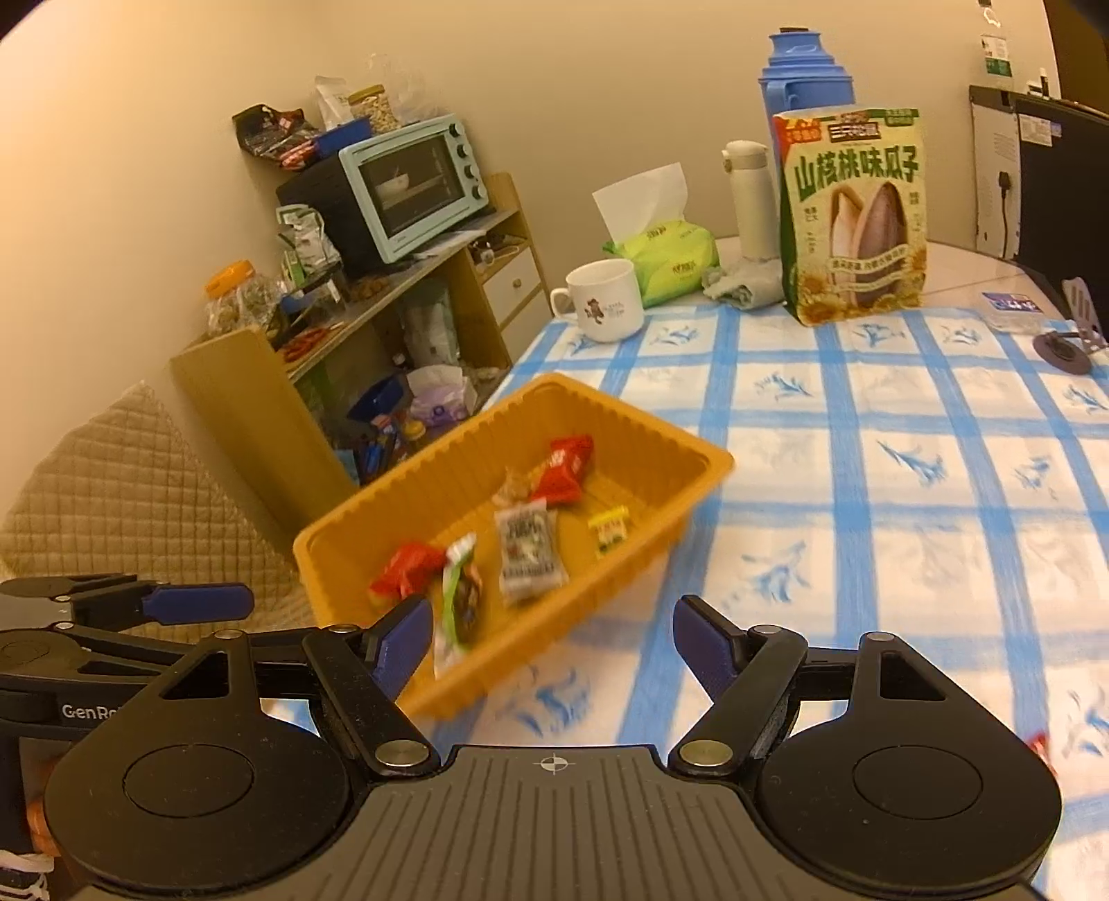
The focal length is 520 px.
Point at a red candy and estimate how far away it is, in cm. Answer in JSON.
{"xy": [560, 483], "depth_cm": 40.8}
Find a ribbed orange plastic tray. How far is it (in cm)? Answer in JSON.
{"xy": [652, 467], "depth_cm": 37.4}
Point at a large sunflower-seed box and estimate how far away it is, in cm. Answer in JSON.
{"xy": [852, 167], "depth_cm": 39.7}
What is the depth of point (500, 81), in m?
1.036
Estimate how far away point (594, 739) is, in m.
0.268
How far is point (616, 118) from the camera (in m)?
1.031
